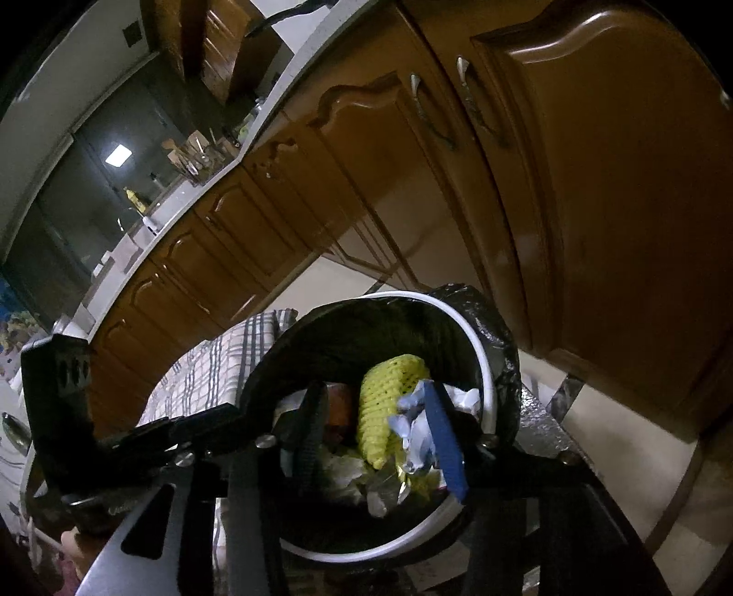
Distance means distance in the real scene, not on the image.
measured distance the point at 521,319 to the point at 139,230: 2166 mm
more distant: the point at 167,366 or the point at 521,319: the point at 167,366
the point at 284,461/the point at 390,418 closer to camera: the point at 284,461
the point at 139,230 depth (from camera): 1374 mm
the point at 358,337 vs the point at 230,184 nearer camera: the point at 358,337
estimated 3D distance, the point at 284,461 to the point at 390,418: 145 mm
